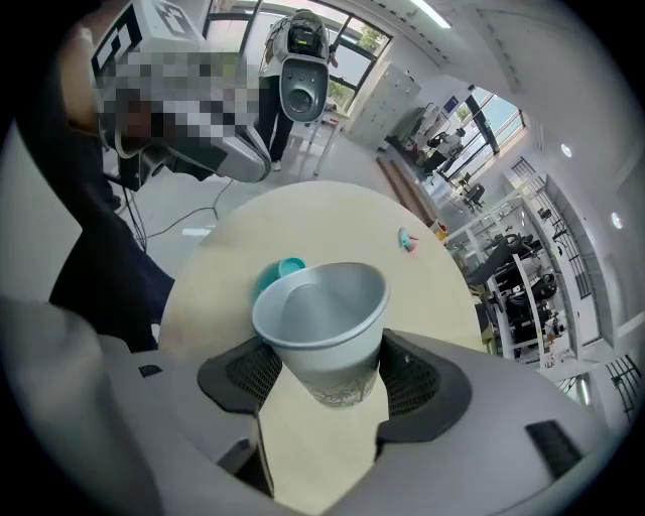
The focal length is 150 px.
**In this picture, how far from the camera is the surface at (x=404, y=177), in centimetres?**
262.6

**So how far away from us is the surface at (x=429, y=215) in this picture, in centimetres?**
222.8

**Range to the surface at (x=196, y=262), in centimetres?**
20.1

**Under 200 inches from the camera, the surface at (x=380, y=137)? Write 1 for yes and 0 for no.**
1

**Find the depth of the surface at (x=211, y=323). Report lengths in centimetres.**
17.6

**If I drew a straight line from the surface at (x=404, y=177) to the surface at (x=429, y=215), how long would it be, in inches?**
38.2

